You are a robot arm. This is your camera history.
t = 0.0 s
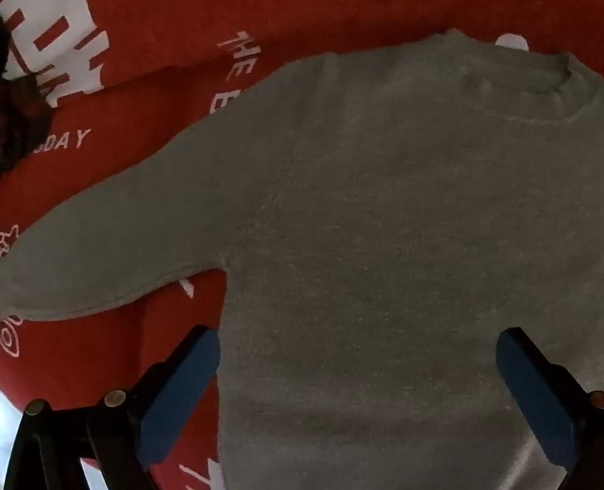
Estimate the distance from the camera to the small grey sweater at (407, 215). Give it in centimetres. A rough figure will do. 20
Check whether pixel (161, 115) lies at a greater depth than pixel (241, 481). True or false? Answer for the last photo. True.
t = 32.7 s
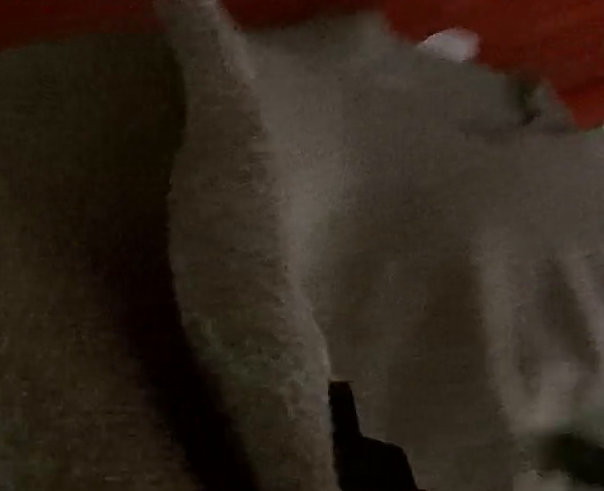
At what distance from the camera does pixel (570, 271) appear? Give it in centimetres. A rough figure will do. 24
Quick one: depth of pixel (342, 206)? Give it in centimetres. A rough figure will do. 19
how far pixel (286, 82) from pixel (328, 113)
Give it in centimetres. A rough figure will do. 2
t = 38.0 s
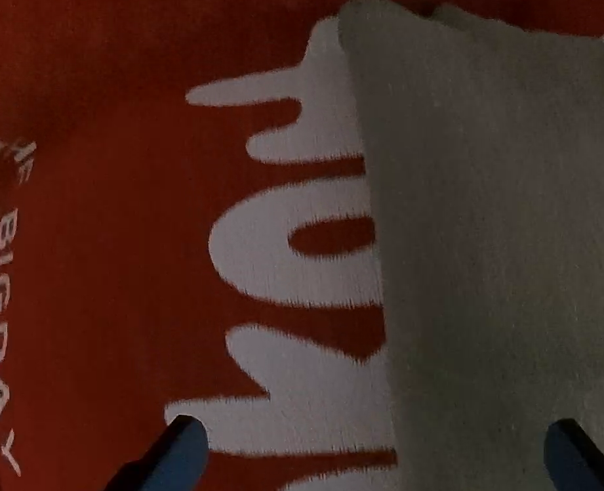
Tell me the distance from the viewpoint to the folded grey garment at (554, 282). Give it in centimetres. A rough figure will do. 13
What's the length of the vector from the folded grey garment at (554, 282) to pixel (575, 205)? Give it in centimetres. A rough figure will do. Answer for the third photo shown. 4
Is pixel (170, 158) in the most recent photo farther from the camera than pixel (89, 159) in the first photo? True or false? False.
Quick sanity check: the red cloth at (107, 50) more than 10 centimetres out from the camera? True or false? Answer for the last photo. True.
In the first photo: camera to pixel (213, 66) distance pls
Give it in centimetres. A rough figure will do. 31
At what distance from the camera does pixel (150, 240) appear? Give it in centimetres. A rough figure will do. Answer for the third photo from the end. 26
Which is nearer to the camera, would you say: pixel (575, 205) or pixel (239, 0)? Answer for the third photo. pixel (575, 205)
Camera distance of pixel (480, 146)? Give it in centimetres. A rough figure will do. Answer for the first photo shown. 20
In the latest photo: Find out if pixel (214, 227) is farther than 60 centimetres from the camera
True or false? False.
